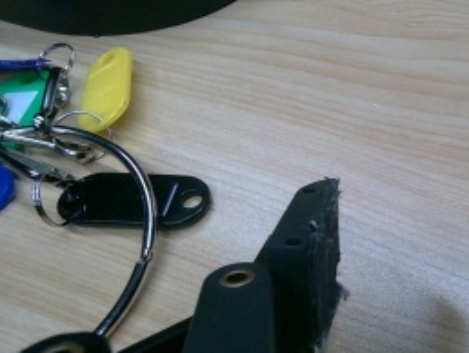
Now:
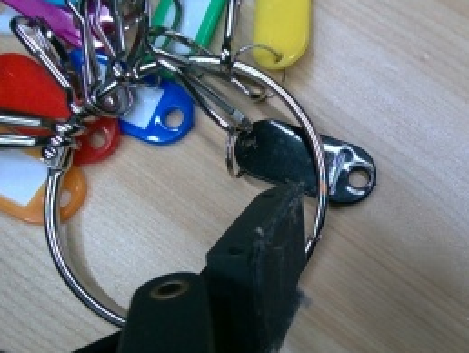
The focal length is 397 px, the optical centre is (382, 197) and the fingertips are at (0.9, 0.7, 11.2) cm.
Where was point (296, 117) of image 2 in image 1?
[122, 163]
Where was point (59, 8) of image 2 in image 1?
out of view
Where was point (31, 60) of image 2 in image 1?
out of view
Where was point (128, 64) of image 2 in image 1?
out of view
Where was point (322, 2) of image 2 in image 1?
[149, 81]
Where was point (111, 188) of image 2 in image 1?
out of view
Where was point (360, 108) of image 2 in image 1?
[190, 147]
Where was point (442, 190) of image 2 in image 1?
[282, 194]
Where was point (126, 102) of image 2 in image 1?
out of view
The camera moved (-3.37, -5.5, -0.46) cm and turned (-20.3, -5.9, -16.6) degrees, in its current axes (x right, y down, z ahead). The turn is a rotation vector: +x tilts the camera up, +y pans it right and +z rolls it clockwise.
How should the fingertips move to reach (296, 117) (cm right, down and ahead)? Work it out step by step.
Same point in image 1: (122, 163)
Lens distortion: small
With the camera's turn undone = (122, 163) rotated by (20.3, 5.9, 16.6) degrees = (190, -57)
Shift in y = -57 - 117 = -174 px
Pixels from centre = -57 - 197 = -254 px
Depth = (focal length · move down - pixels from centre · move ahead) / shift = (397 · (-5.5) - (-254) · (-0.46)) / (-174) = (-2183.5 - 116.84) / (-174) = -2300.34 / (-174) = 13.2 cm
Right of the camera = (x - centre x) · depth / focal length = (296 - 382) · 13.2 / 397 = -2.9 cm
Down from the camera = (y - centre y) · depth / focal length = (117 - 197) · 13.2 / 397 = -2.7 cm
From the fingertips = (right, down, depth) - fingertips = (-2.9, -2.7, 13.2) - (0.9, 0.7, 11.2) = (-3.8, -3.4, 2.0) cm
Between the fingers? no
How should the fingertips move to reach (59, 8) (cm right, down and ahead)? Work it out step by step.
Same point in image 1: out of view, so can't triangulate
Depth by eye ≈ 12.7 cm
Right of the camera ≈ -10.5 cm
Down from the camera ≈ -6.1 cm
From the fingertips = (right, down, depth) - fingertips = (-10.5, -6.1, 12.7) - (0.9, 0.7, 11.2) = (-11.4, -6.8, 1.5) cm
Between the fingers? no
